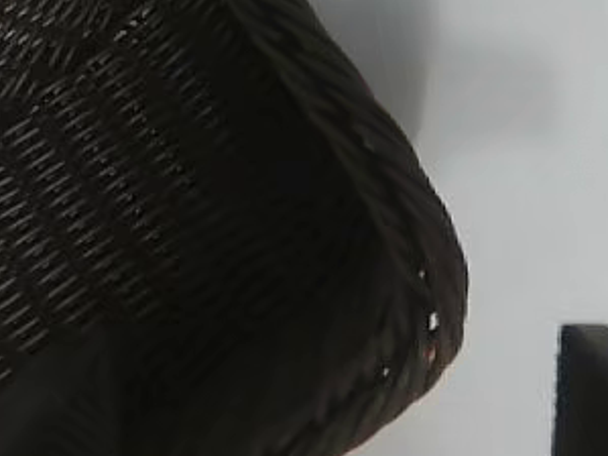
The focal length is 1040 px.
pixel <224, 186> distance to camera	32.6 cm.
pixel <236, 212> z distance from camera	32.4 cm.
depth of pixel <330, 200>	31.3 cm.
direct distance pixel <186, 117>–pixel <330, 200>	5.5 cm.
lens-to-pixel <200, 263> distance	32.8 cm.
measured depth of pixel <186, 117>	33.1 cm.
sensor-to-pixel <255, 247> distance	32.2 cm.
